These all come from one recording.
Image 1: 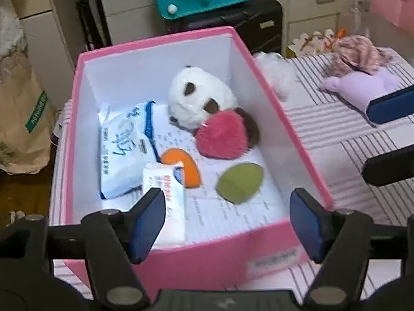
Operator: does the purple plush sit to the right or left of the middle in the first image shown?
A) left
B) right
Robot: B)
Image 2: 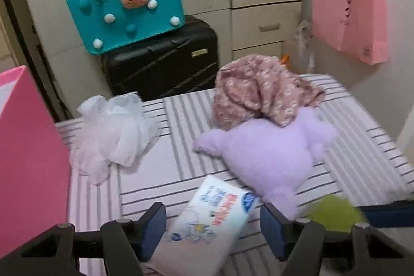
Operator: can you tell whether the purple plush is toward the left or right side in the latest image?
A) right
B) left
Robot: A)
